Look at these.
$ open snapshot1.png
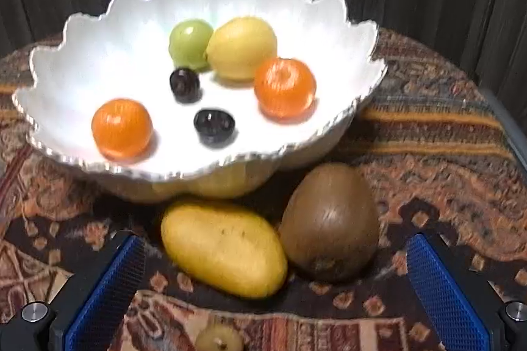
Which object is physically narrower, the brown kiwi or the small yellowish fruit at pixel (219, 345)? The small yellowish fruit
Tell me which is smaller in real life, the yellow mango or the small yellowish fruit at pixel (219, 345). The small yellowish fruit
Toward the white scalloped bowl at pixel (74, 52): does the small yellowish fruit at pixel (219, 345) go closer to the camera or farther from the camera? Farther
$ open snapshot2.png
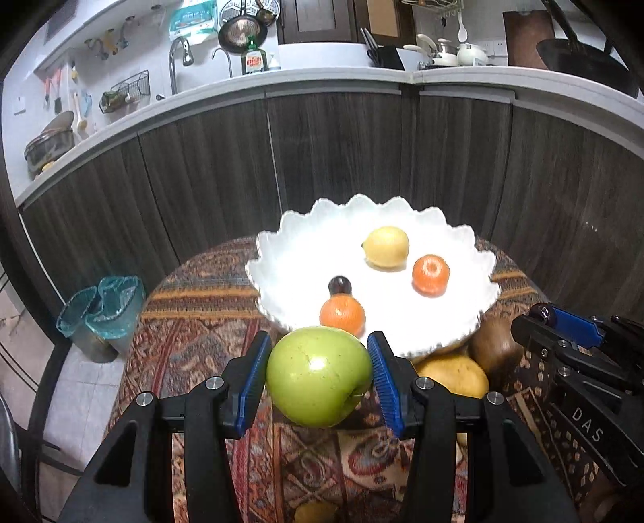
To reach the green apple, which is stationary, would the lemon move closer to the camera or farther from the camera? Closer
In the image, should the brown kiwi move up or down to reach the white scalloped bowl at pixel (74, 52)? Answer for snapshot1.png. Up
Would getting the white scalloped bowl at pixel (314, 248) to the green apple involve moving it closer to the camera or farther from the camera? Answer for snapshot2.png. Closer
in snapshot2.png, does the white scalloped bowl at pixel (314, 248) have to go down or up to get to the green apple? Down
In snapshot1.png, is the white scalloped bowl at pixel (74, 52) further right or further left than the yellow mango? Left
